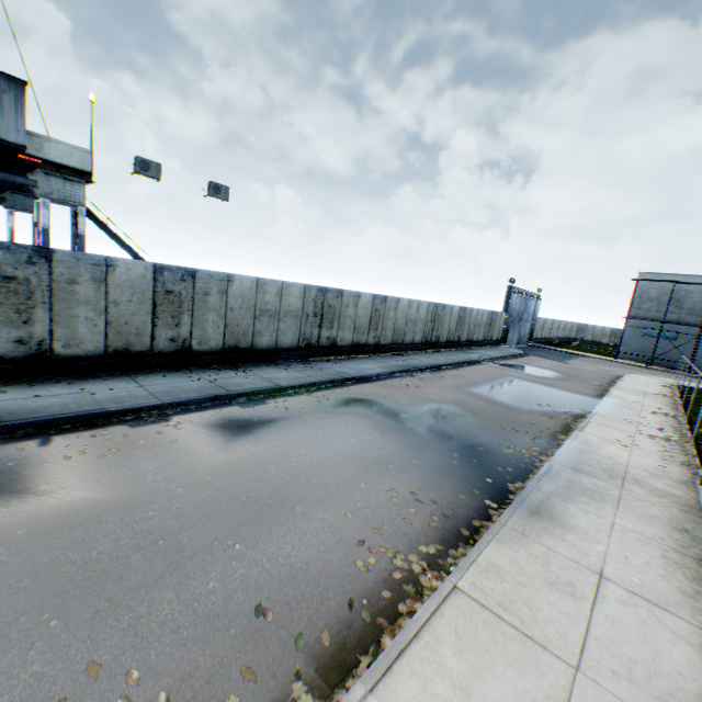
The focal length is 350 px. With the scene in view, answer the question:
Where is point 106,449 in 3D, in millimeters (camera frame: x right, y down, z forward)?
(-4718, 1898, 6785)

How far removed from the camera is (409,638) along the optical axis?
12.0ft

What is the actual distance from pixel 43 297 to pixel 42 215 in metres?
5.64

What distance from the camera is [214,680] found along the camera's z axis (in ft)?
10.6

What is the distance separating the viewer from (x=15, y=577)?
393cm

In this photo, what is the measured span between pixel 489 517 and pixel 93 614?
587 centimetres

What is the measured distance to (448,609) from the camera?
13.4ft

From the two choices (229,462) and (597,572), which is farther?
(229,462)

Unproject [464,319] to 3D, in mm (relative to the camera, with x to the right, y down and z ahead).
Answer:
(9213, -2537, 28484)

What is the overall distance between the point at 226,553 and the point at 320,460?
3.06 metres

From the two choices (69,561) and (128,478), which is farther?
(128,478)

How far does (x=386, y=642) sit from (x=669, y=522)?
20.9ft

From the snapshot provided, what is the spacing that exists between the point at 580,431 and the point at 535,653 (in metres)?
9.58

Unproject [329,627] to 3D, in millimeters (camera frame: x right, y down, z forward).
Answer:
(-236, 3056, 3873)

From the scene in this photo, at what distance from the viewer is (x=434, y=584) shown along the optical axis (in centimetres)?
467

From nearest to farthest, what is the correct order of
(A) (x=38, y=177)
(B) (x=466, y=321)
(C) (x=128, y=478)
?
(C) (x=128, y=478) → (A) (x=38, y=177) → (B) (x=466, y=321)

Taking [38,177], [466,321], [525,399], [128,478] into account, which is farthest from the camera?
[466,321]

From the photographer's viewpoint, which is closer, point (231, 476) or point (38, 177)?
point (231, 476)

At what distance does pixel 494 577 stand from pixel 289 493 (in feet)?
11.2

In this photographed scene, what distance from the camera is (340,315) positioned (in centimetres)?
1747

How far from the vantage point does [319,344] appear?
1683cm

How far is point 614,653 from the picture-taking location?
151 inches

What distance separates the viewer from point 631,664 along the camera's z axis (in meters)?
3.74
